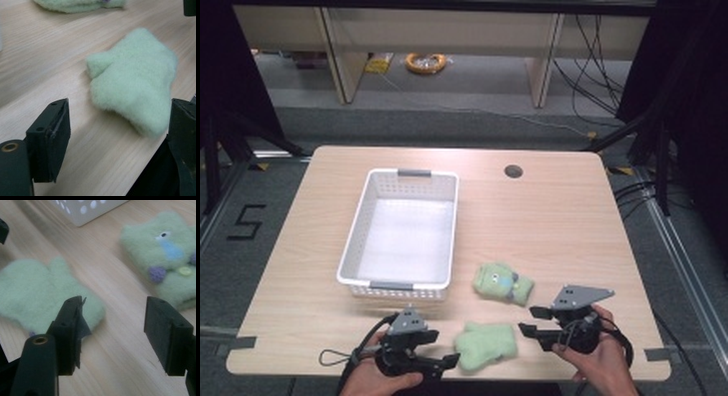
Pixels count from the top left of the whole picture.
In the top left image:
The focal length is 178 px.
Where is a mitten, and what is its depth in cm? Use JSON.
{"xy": [135, 77], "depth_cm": 14.4}
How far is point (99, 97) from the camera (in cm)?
13.4
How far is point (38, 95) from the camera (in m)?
0.136
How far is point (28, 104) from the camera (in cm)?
13.1
